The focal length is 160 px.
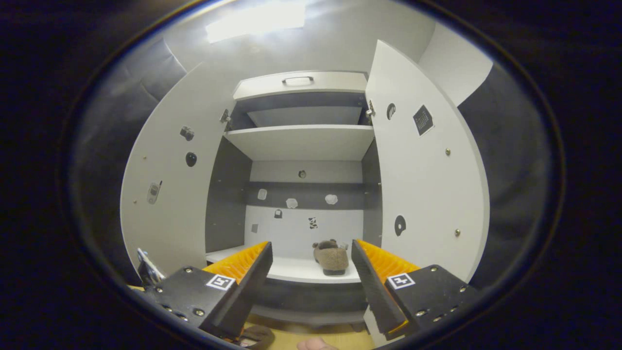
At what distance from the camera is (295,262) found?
1.507ft

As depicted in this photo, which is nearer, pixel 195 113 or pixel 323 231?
pixel 195 113

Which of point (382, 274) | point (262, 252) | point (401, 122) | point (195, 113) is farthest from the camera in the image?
point (195, 113)

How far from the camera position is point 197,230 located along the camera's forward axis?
31.6 centimetres

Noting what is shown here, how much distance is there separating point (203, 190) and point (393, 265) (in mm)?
461

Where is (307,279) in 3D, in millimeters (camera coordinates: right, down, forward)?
(-11, 289, 318)

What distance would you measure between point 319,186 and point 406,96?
513mm

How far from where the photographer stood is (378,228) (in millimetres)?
390

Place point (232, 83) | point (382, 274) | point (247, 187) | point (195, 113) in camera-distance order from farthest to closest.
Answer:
point (247, 187)
point (232, 83)
point (195, 113)
point (382, 274)

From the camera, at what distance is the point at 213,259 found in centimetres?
32.8

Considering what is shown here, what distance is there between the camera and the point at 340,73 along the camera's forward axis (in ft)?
1.588

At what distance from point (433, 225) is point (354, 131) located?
36.9cm

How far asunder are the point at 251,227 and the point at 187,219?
1.194 ft

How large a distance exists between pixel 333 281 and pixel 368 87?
640 millimetres

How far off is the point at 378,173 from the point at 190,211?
0.525 meters

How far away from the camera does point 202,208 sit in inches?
13.87

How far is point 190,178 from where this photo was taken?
0.311 metres

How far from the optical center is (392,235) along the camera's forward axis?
25.9cm

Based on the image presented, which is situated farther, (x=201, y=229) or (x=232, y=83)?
(x=232, y=83)

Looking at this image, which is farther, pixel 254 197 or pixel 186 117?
pixel 254 197

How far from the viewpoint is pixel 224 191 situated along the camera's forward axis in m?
0.485

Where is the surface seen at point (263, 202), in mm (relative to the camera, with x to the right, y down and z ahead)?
(-211, 117, 653)

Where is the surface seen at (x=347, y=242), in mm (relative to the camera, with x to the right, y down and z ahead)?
(141, 287, 556)
